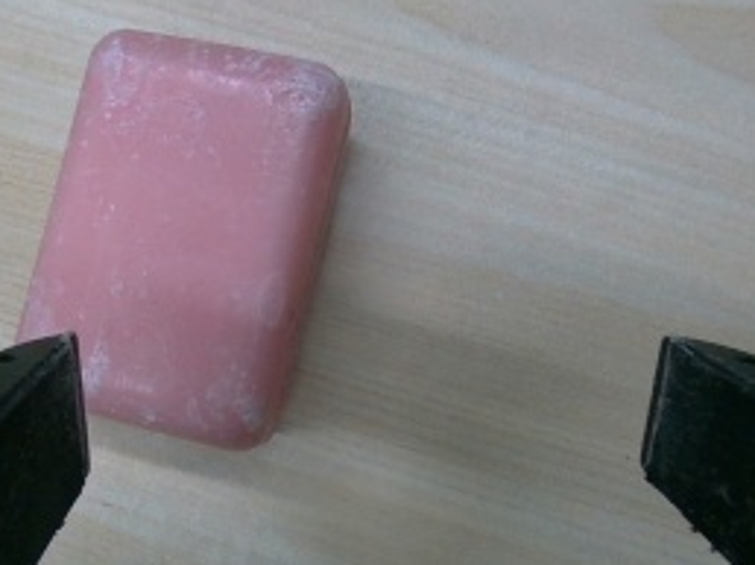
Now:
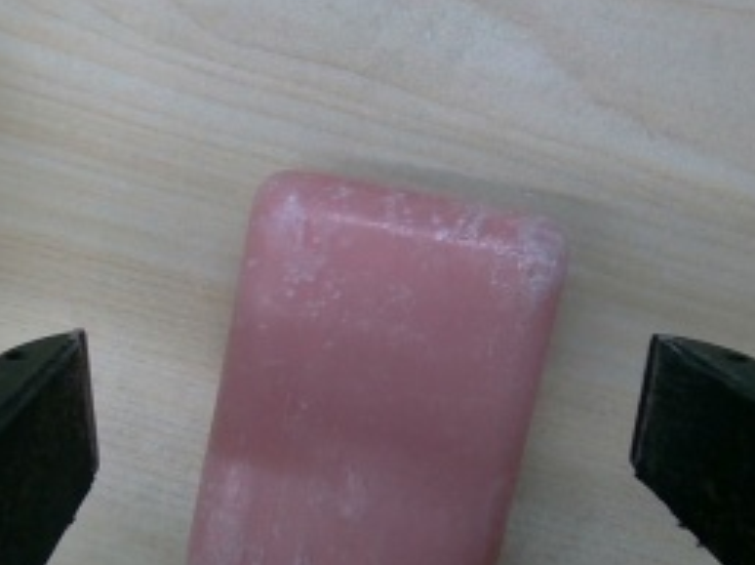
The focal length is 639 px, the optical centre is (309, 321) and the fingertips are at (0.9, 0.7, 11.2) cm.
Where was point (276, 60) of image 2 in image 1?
out of view
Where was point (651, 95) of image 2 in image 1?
[450, 5]
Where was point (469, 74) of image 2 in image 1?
out of view
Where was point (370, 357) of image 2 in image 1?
[168, 167]
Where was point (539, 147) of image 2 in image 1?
[356, 46]
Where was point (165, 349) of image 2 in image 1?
[34, 214]
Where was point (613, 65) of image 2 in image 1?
out of view
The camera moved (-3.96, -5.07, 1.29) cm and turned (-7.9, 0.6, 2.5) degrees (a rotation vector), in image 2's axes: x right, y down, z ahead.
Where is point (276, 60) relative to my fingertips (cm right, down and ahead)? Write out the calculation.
In image 1: out of view, so can't triangulate
Estimated depth ≈ 13.1 cm
Right of the camera = (x − centre x) × depth / focal length = (276 − 309) × 13.1 / 639 = -0.7 cm
Down from the camera = (y − centre y) × depth / focal length = (60 − 321) × 13.1 / 639 = -5.4 cm
Offset = (right, down, depth) − fingertips = (-0.7, -5.4, 13.1) − (0.9, 0.7, 11.2) = (-1.6, -6.1, 1.9) cm
Between the fingers? no
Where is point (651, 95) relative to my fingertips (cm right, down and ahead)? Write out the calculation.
In image 1: (450, 5)
Lens distortion: small
Corrected for the turn = (450, 5) rotated by (7.9, -0.6, -2.5) degrees = (438, -119)
Shift in y = -119 − 95 = -214 px
Pixels from centre = -119 − 321 = -440 px
Depth = (focal length × move down − pixels from centre × move ahead) / shift = (639 × (-5.07) − (-440) × 1.29) / (-214) = (-3239.73 − (-567.6)) / (-214) = -2672.13 / (-214) = 12.5 cm
Right of the camera = (x − centre x) × depth / focal length = (651 − 309) × 12.5 / 639 = 6.7 cm
Down from the camera = (y − centre y) × depth / focal length = (95 − 321) × 12.5 / 639 = -4.4 cm
Offset = (right, down, depth) − fingertips = (6.7, -4.4, 12.5) − (0.9, 0.7, 11.2) = (5.8, -5.1, 1.3) cm
Between the fingers? no
